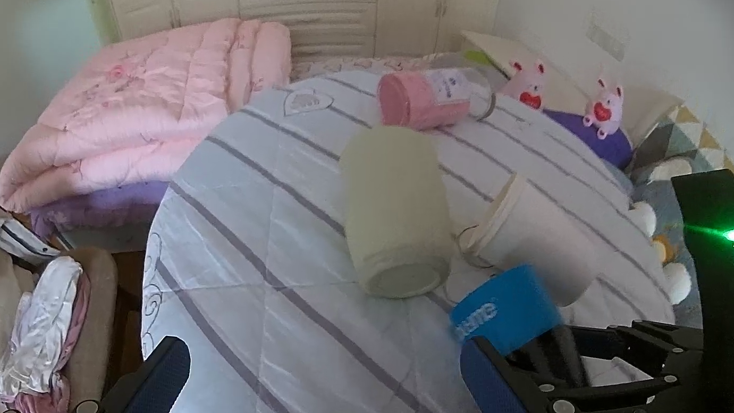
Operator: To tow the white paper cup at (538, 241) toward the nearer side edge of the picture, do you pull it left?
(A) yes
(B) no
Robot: (B) no
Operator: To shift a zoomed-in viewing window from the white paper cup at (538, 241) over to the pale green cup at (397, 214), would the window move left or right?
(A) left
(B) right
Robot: (A) left
